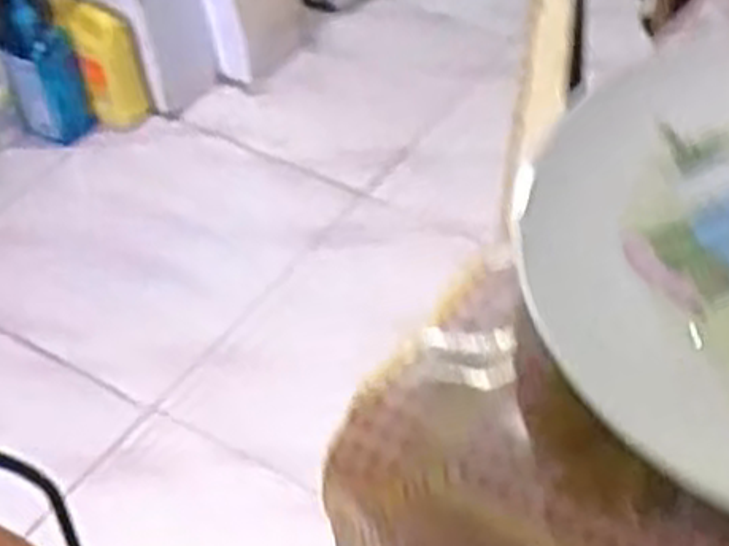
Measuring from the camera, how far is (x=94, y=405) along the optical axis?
181.1 cm

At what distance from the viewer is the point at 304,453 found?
5.570 ft

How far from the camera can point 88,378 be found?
6.256 ft

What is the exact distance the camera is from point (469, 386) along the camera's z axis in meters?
0.429

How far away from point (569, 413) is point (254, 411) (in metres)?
1.366

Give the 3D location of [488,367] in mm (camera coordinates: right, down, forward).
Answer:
(44, 33, 430)

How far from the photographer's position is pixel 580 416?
1.307 feet

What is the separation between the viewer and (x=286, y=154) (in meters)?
2.265

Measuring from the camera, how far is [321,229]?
2058mm

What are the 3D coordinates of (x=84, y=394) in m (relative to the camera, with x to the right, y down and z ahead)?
(-0.394, 0.173, 1.851)

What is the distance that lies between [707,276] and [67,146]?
192.2 cm

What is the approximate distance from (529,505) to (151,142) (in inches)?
75.35

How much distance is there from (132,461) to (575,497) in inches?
55.55

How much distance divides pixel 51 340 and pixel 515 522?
1669 millimetres

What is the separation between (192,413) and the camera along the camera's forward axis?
1.771 meters

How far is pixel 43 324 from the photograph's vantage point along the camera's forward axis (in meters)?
1.993

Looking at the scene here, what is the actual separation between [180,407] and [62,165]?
2.135 ft

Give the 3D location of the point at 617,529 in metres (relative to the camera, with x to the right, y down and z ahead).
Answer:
(0.079, 0.081, 0.381)
